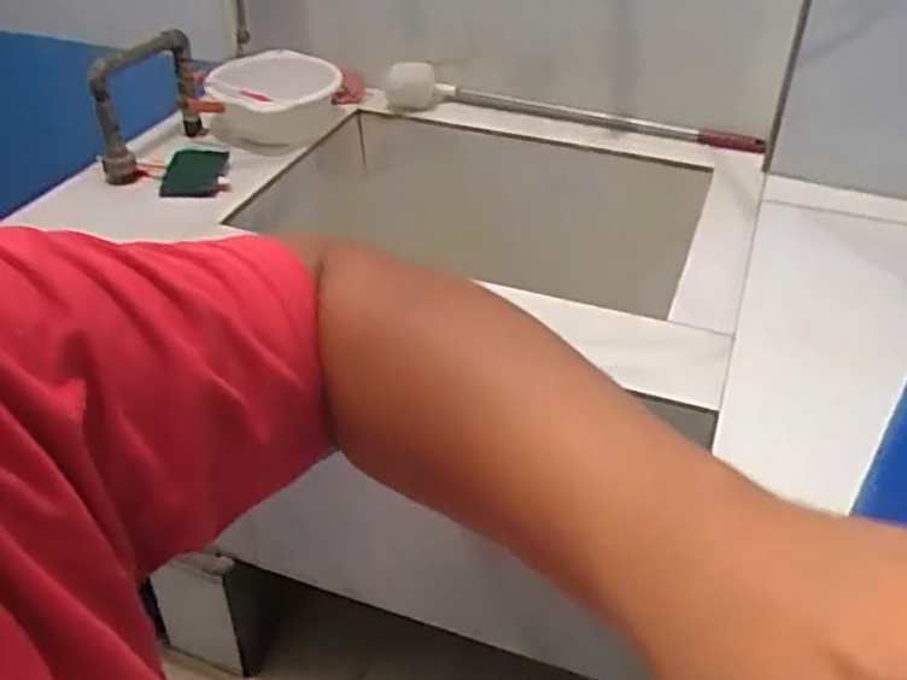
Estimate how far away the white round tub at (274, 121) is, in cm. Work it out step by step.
Endpoints: (204, 87), (341, 87)
True size ≈ 21.7 cm
Size in pixels = 341 − 204 = 137 px
Focal length ≈ 860 px
Distance = focal length × true size ÷ size in pixels = 860 × 21.7 ÷ 137 = 136.2 cm
